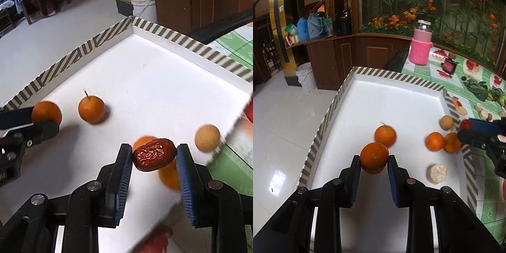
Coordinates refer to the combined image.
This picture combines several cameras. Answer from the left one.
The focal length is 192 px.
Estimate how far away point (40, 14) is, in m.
2.90
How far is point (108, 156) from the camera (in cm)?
19.1
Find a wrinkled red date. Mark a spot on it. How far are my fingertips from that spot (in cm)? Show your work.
Where the fingertips would meet: pixel (155, 153), depth ≈ 12.9 cm
Wrinkled red date: pixel (154, 155), depth ≈ 11.6 cm
Forward = object depth − fingertip depth = 11.6 − 12.9 = -1.3 cm
Right of the fingertips ≈ 0.0 cm
Down from the fingertips ≈ -0.2 cm
Distance = √(forward² + right² + down²) = √((-1.3)² + 0.0² + (-0.2)²) = 1.3 cm
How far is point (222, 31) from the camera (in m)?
0.33
